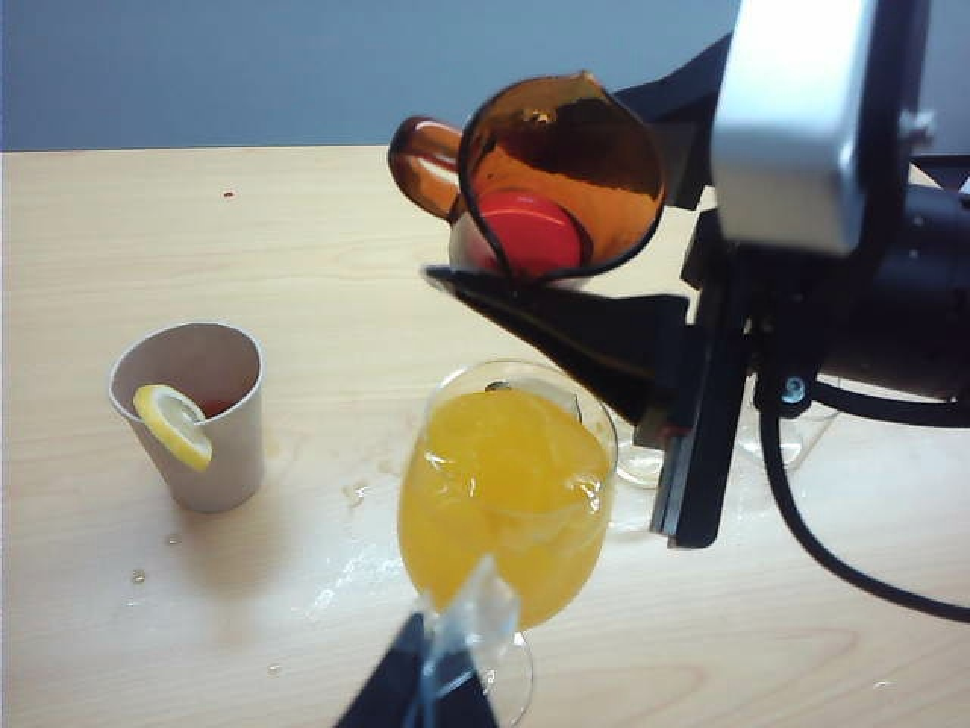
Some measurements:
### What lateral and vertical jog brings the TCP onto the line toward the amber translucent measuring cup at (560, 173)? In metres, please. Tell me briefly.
The move is 0.027 meters to the right and 0.029 meters up.

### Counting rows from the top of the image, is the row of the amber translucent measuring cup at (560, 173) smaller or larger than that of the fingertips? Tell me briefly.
The row number is smaller for the amber translucent measuring cup at (560, 173).

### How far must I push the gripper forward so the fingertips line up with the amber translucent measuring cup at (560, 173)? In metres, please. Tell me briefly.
Around 0.147 meters to go.

